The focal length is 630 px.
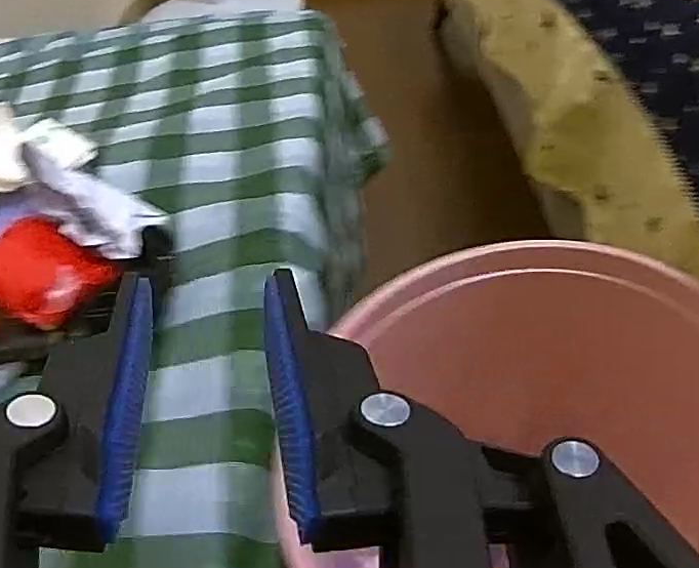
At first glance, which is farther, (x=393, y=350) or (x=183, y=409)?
(x=393, y=350)

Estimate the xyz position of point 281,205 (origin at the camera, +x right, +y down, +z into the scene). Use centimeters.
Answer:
(-3.9, -4.5, 35.7)

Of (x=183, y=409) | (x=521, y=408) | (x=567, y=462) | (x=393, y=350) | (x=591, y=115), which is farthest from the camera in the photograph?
(x=591, y=115)

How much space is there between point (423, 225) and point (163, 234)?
0.631 meters

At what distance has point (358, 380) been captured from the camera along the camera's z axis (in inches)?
3.75

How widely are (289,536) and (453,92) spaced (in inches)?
41.04

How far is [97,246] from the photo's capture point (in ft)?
0.987

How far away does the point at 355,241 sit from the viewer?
0.527 meters

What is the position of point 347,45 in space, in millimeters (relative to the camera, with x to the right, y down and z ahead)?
(7, -507, 1292)

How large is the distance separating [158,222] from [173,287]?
0.147 ft

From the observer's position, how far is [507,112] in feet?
2.473

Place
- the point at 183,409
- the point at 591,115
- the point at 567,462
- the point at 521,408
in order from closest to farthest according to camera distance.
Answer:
the point at 567,462 → the point at 183,409 → the point at 521,408 → the point at 591,115

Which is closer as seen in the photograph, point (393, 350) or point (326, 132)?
point (393, 350)

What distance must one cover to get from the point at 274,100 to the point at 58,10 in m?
0.777

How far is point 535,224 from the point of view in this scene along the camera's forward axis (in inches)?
35.29

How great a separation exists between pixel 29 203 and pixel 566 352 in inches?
13.61

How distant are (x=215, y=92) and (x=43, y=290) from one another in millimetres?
243

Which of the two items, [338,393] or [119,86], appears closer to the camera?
[338,393]

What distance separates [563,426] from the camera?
0.399 m

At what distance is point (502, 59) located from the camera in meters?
0.706

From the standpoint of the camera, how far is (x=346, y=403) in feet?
0.295

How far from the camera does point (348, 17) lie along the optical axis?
1386mm

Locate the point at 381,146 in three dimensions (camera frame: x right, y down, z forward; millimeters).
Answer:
(36, -144, 657)
